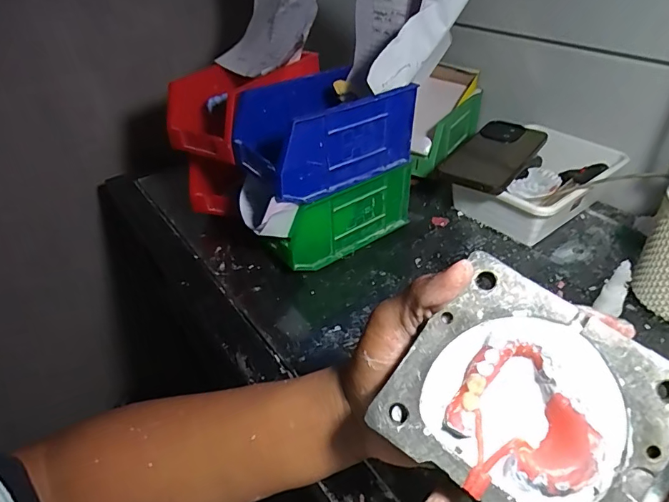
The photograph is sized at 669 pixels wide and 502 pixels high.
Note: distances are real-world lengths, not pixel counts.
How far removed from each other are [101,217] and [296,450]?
642mm

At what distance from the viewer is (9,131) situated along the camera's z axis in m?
0.711

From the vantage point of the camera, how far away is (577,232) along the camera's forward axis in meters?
0.523

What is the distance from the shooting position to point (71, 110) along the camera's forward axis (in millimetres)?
728

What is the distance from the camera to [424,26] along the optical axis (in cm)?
38.8

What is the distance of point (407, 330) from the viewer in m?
0.262

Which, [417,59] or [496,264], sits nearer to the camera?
[496,264]

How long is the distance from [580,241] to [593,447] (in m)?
0.343

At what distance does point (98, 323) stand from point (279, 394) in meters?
0.741

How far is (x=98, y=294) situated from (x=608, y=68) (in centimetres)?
90.8

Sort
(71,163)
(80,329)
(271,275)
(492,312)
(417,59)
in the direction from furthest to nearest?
1. (80,329)
2. (71,163)
3. (271,275)
4. (417,59)
5. (492,312)

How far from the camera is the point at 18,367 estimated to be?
0.861m

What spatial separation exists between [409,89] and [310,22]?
13.8 centimetres

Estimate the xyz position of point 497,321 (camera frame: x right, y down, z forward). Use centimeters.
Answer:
(8.9, 3.9, 24.6)

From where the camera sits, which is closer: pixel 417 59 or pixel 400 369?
pixel 400 369

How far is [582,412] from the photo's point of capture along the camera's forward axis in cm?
22.4

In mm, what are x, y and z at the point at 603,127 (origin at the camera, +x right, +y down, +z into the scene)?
(329, -151, 550)

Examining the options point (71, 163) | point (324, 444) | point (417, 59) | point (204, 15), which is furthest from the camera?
point (71, 163)

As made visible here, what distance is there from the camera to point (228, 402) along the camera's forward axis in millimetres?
316

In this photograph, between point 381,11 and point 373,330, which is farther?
point 381,11

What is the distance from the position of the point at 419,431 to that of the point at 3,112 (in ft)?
2.516

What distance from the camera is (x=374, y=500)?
309mm

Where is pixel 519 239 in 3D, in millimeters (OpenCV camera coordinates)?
(208, -13, 506)
